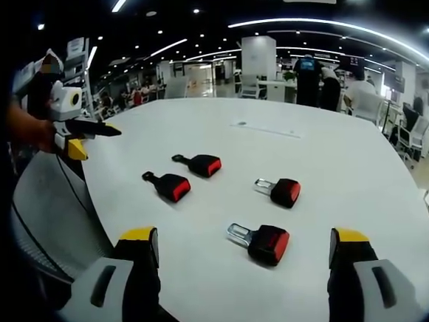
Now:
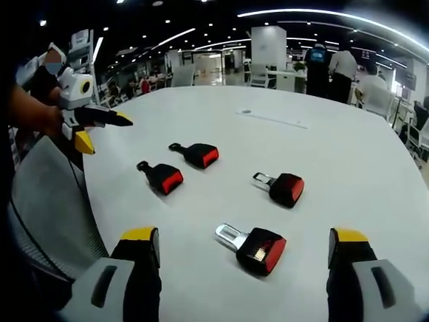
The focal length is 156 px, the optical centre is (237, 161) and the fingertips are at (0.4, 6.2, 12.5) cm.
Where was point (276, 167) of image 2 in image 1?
[274, 173]
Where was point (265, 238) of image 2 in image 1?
[272, 232]
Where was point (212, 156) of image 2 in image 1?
[215, 166]
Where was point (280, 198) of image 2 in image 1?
[280, 200]
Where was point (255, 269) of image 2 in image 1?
[264, 261]
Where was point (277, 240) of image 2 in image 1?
[282, 234]
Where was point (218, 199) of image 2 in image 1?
[225, 204]
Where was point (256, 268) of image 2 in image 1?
[266, 259]
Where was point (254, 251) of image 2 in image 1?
[263, 244]
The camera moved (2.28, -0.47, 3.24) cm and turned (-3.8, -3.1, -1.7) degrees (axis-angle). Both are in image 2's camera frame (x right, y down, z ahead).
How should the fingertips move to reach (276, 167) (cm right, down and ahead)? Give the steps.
Same point in image 1: (274, 173)
Lens distortion: small
Corrected for the turn = (274, 173) rotated by (3.8, 3.1, 1.7) degrees = (283, 164)
Shift in x = 283 - 276 = 7 px, too small to triangulate
Depth by eye: about 33.1 cm
Right of the camera = (x - centre x) * depth / focal length = (276 - 237) * 33.1 / 156 = 8.3 cm
Down from the camera = (y - centre y) * depth / focal length = (167 - 161) * 33.1 / 156 = 1.3 cm
Offset = (right, down, depth) - fingertips = (8.3, 1.3, 33.1) - (0.4, 6.2, 12.5) = (7.9, -4.9, 20.6) cm
Between the fingers? no
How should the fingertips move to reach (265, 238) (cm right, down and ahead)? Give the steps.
Same point in image 1: (272, 232)
Lens distortion: small
Corrected for the turn = (272, 232) rotated by (3.8, 3.1, 1.7) degrees = (278, 222)
Shift in y = 222 - 238 = -16 px
Pixels from centre = 222 - 161 = 61 px
Depth = (focal length * move down - pixels from centre * move ahead) / shift = (156 * (-0.47) - 61 * 3.24) / (-16) = (-73.32 - 197.64) / (-16) = -270.96 / (-16) = 16.9 cm
Right of the camera: about 3.3 cm
Down from the camera: about 9.1 cm
Offset = (right, down, depth) - fingertips = (3.3, 9.1, 16.9) - (0.4, 6.2, 12.5) = (2.9, 2.9, 4.4) cm
Between the fingers? no
